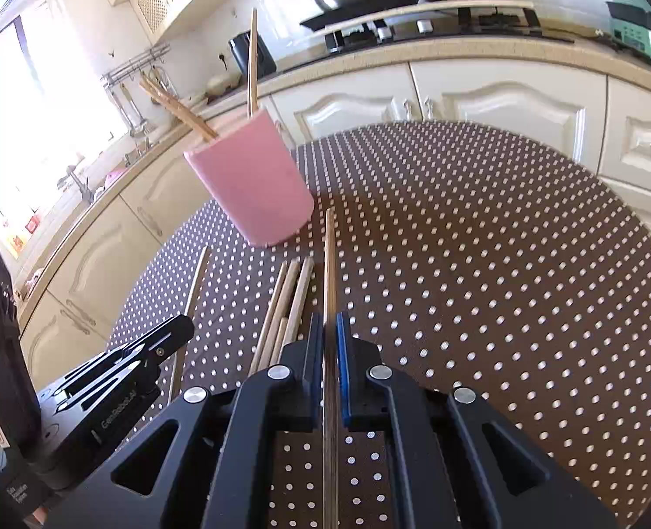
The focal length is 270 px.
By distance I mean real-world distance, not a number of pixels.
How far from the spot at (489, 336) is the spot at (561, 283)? 62 mm or so.
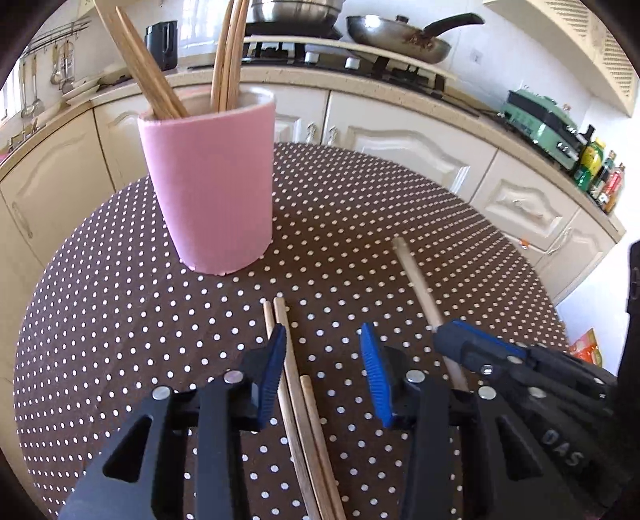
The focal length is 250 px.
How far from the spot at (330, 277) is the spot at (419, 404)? 120 mm or so.
